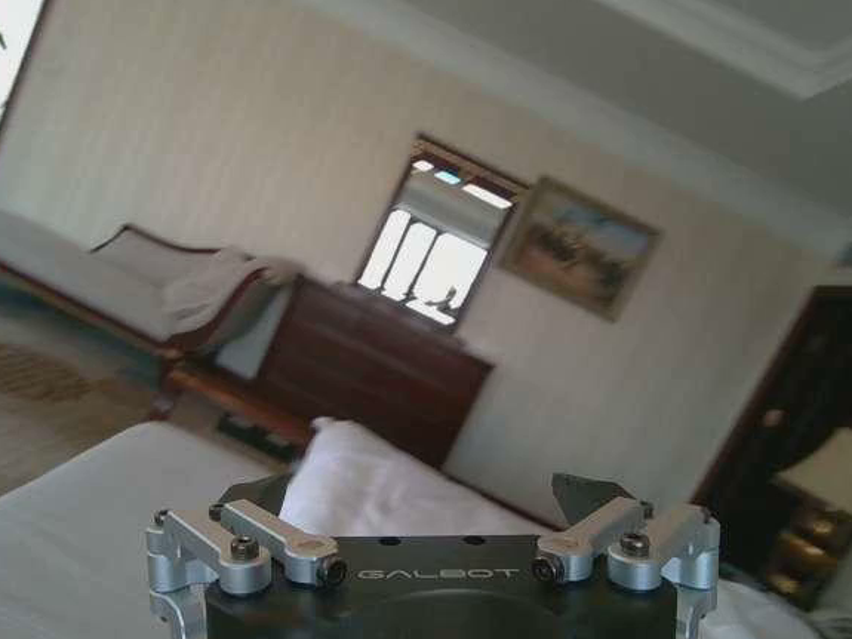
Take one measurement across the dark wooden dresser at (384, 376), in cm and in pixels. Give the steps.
True span ≈ 110.6 cm
Endpoints: (279, 330), (467, 413)
Span in the image = √((467 − 279)² + (413 − 330)²) = 206 px
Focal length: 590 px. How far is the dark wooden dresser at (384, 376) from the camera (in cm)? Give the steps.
Distance = focal length × true span ÷ span in the image = 590 × 110.6 ÷ 206 = 316.8 cm
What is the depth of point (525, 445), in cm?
362.5
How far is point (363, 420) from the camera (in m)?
3.178
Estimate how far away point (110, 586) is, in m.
0.948
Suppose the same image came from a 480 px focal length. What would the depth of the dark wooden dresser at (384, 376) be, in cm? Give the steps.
Distance = focal length × true span ÷ span in the image = 480 × 110.6 ÷ 206 = 257.7 cm
